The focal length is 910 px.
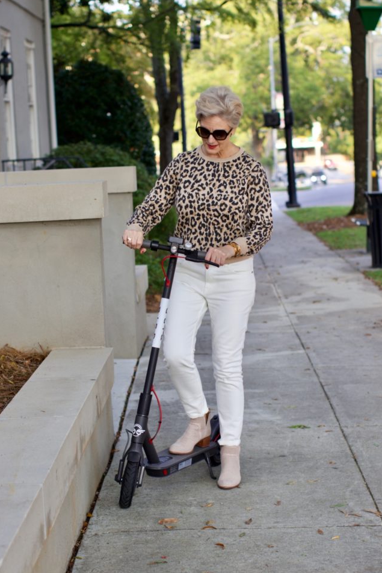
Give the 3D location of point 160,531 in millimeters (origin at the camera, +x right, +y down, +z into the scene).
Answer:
(-136, 1108, 4134)

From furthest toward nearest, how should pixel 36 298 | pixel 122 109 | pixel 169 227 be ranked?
pixel 122 109, pixel 169 227, pixel 36 298

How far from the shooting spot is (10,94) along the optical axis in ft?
51.1

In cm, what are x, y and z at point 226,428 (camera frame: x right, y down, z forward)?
(18, 73, 466)

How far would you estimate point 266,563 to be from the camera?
12.4 ft

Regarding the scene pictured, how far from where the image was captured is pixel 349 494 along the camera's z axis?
4.49 metres

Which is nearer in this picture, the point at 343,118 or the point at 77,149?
the point at 77,149

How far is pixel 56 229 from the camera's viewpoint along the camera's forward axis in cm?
502

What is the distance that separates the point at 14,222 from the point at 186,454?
1564 millimetres

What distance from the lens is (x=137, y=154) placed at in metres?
20.5

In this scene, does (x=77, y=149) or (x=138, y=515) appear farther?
(x=77, y=149)

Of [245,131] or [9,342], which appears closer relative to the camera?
[9,342]

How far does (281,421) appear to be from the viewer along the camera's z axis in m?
5.77

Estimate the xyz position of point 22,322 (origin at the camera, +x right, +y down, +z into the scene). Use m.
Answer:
(-0.94, 0.20, 5.13)

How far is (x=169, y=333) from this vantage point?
178 inches

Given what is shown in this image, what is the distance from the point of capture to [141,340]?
8088 mm

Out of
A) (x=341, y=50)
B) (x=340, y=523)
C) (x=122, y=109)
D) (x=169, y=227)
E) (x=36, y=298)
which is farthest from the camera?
(x=341, y=50)

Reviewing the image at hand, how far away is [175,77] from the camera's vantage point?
24809 millimetres

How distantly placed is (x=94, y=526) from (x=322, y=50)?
204ft

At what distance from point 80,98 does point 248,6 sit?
472 centimetres

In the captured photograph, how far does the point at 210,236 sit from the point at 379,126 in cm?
6051

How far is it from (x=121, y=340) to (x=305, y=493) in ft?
11.0

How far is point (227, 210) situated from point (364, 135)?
734 inches
